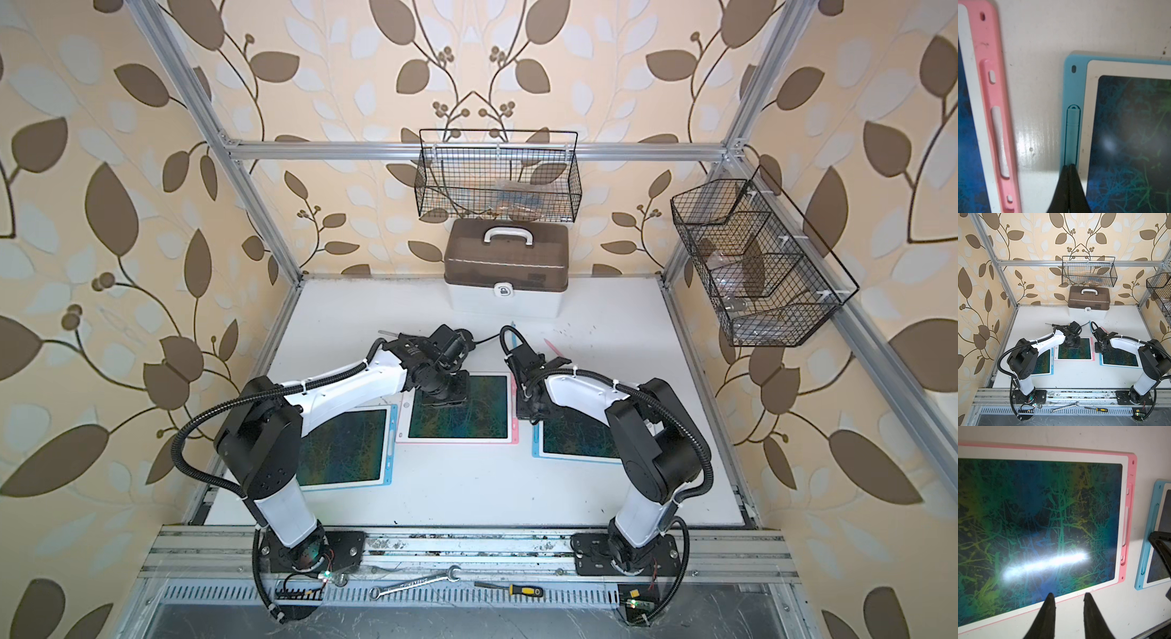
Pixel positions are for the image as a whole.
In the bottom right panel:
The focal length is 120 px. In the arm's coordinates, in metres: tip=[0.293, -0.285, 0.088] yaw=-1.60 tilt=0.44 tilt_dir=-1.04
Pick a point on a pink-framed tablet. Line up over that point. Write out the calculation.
Pink-framed tablet: pixel (1011, 518)
Going straight down, the gripper lands at: (1050, 559)
Error right in the picture ~ -0.042 m
Error up in the picture ~ 0.055 m
Picture right, in the arm's axes = (cos(yaw), sin(yaw)) = (cos(-1.60), sin(-1.60)) = (-0.029, -1.000)
Picture up, in the arm's axes = (-sin(yaw), cos(yaw)) = (1.000, -0.029)
Move = error right * picture right + error up * picture up = -0.042 * (-0.029, -1.000) + 0.055 * (1.000, -0.029) = (0.056, 0.040) m
Goal = tip + move = (0.293, -0.285) + (0.056, 0.040) = (0.349, -0.245) m
Length of the move = sqrt(0.056**2 + 0.040**2) = 0.069 m
Lined up before the move (within 0.02 m)? 0.069 >= 0.02, so no
